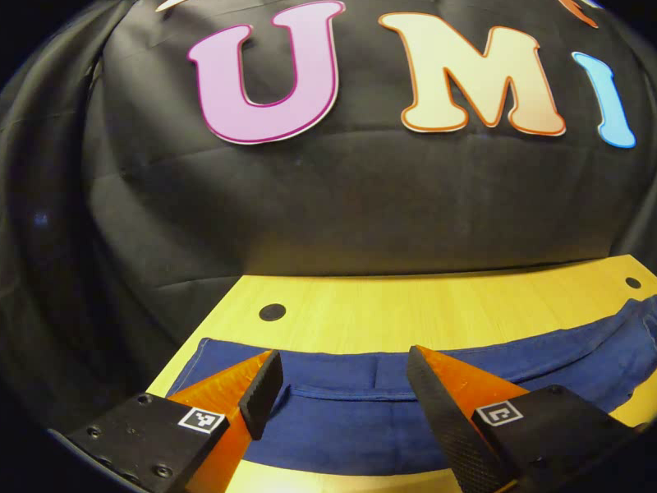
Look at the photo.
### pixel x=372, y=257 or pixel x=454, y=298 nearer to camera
pixel x=454, y=298

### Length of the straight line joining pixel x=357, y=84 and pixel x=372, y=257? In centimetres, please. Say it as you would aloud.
thirty-seven centimetres

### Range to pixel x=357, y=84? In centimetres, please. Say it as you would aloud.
thirty-four centimetres

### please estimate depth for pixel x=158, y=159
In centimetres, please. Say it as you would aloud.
forty-six centimetres

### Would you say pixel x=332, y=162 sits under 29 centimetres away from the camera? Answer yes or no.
no

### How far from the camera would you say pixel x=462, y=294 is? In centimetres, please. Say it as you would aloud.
forty-six centimetres

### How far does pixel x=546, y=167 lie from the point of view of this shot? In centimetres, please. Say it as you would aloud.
thirty-five centimetres

